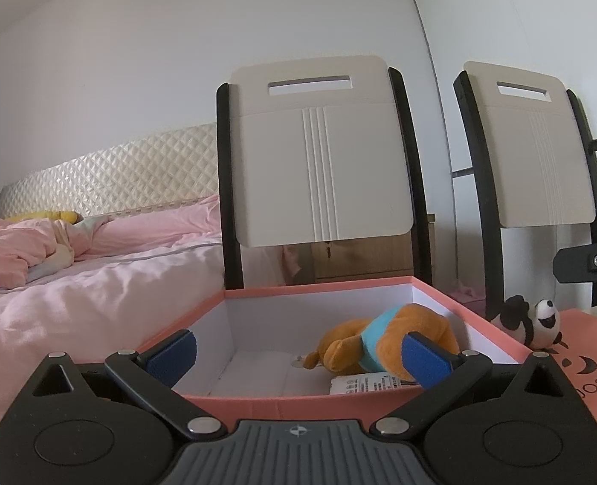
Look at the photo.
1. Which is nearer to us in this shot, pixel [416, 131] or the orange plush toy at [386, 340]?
the orange plush toy at [386, 340]
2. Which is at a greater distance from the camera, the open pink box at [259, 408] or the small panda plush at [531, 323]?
The small panda plush is the farther one.
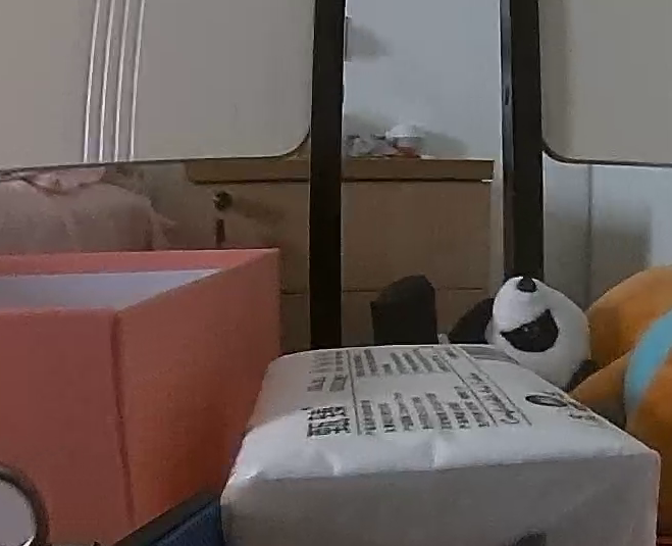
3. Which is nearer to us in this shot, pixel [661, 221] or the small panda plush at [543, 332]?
the small panda plush at [543, 332]
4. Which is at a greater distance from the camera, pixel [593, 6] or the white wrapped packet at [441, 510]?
Pixel [593, 6] is the farther one.
